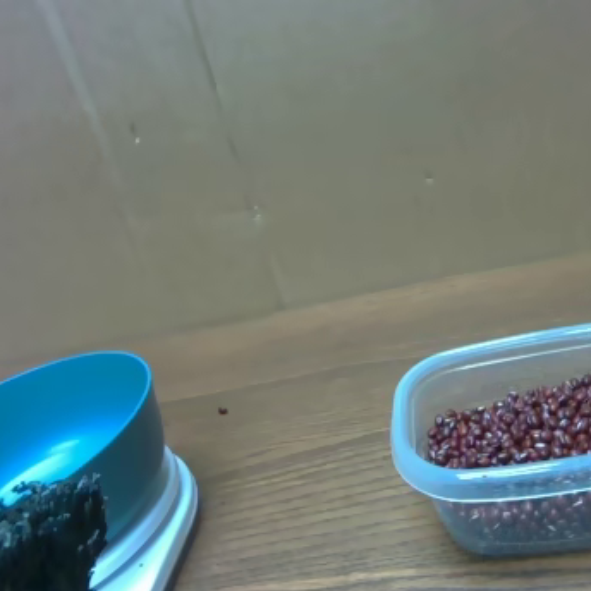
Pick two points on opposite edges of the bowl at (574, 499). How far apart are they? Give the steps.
Physical span ≈ 12.1 cm
Edges: (542, 332), (578, 548)
Apparent span = √((578 − 542)² + (548 − 332)²) = 219 px
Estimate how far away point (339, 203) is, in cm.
59.5
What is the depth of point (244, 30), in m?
0.53
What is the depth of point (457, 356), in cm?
34.0
